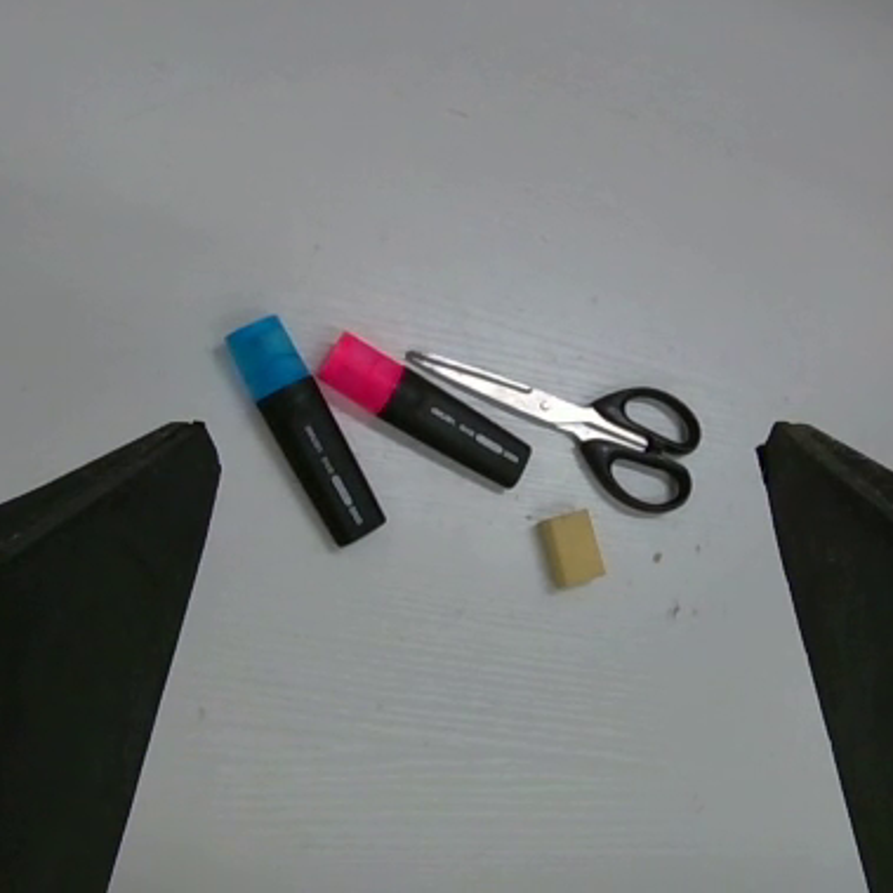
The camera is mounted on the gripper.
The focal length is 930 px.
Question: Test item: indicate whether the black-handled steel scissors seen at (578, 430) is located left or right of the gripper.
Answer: right

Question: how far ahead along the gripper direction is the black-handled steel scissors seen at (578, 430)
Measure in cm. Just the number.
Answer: 17.2

